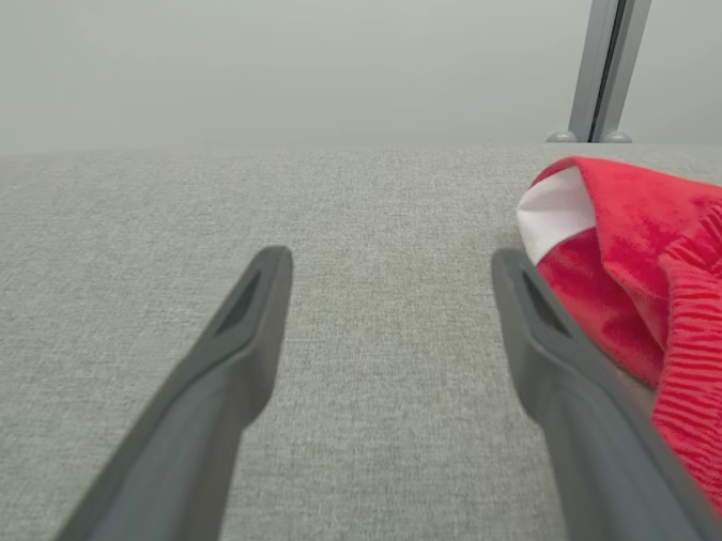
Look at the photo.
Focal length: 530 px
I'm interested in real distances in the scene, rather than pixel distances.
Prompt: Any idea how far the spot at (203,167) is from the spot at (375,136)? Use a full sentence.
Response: The estimated distance from the spot at (375,136) to the spot at (203,167) is 35.4 centimetres.

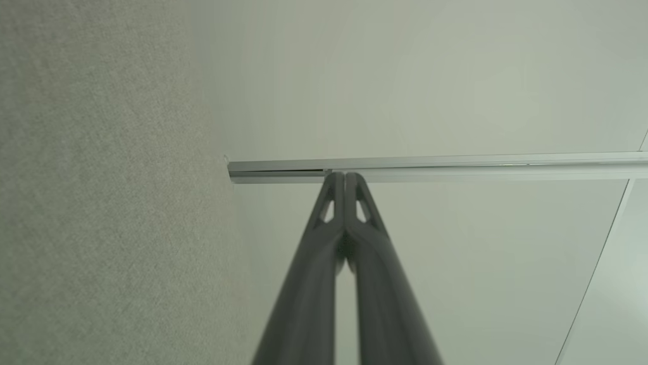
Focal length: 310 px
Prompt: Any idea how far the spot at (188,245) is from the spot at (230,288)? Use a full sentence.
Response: The estimated distance from the spot at (230,288) to the spot at (188,245) is 12.8 centimetres.

